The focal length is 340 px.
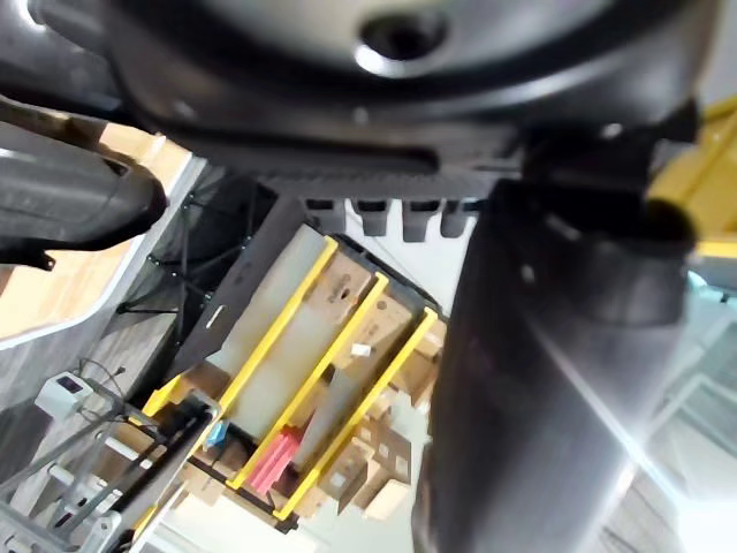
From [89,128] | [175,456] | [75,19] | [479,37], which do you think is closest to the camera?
[479,37]

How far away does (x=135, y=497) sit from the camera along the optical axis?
1.23 m

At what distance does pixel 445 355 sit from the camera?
0.220ft

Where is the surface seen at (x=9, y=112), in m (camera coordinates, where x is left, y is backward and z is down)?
(0.322, -0.287, -0.157)

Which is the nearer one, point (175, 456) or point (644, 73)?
point (644, 73)

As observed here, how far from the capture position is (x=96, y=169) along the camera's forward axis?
1.236ft

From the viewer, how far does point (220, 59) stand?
0.04m

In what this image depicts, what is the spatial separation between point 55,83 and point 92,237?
20.9 centimetres

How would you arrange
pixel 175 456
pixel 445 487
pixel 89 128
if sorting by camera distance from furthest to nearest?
pixel 175 456
pixel 89 128
pixel 445 487

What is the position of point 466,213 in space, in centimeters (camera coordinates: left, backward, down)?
(-2.7, -11.1, -2.6)

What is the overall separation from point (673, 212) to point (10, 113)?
459 millimetres

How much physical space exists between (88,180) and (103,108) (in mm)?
81

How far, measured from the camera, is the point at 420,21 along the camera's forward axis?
4.1 centimetres

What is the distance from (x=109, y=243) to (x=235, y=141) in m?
0.54

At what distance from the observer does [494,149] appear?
51 millimetres

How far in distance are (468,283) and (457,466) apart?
3.4 cm

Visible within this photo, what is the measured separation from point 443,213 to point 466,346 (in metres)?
0.07

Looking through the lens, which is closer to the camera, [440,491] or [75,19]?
[440,491]

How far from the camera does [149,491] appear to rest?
132.2 cm

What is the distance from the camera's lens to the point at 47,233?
0.38 meters

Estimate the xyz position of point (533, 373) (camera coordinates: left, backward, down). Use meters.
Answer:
(-0.022, -0.052, 0.012)

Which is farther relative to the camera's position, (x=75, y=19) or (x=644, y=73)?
(x=75, y=19)

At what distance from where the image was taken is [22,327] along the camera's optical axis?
44.7 cm
